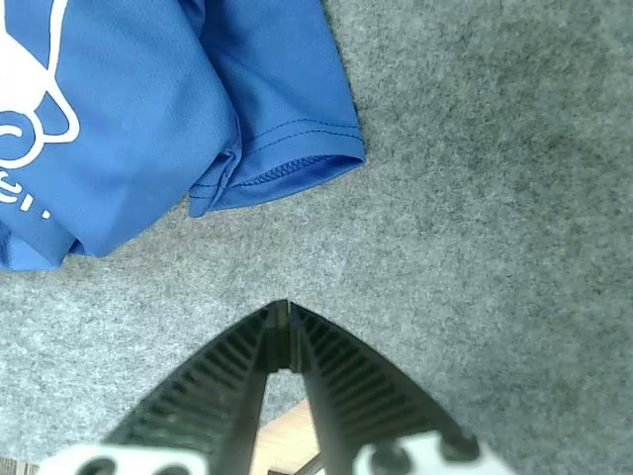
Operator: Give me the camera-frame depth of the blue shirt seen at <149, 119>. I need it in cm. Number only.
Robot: 16.8
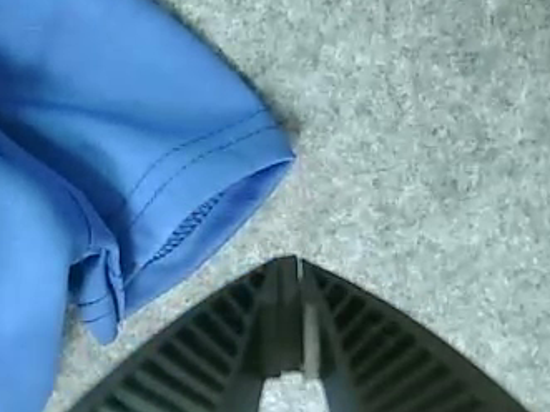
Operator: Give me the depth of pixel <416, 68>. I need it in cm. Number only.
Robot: 20.5
